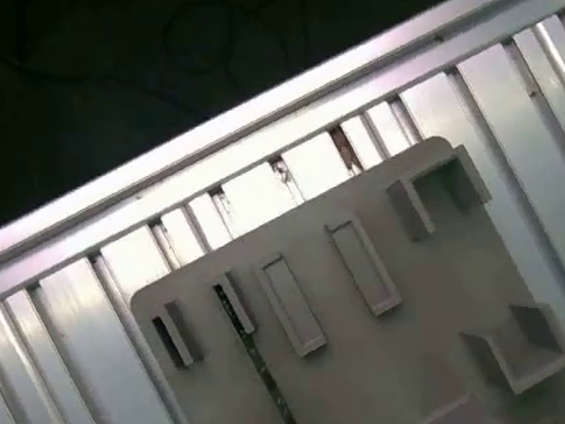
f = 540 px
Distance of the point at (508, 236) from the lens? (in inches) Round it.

12

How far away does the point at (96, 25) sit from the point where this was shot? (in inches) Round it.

47

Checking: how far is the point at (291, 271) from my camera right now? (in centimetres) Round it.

30

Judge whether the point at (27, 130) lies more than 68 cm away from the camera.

yes

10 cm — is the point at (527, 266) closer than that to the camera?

no

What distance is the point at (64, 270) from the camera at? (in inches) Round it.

13

